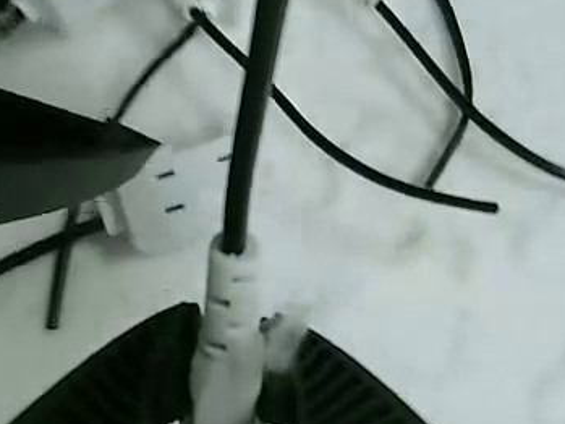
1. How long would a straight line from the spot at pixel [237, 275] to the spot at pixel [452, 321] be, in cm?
14.5
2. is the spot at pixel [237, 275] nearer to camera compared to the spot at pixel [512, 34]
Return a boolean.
True
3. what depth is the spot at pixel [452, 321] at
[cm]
24.5
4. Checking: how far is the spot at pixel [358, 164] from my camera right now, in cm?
25.7
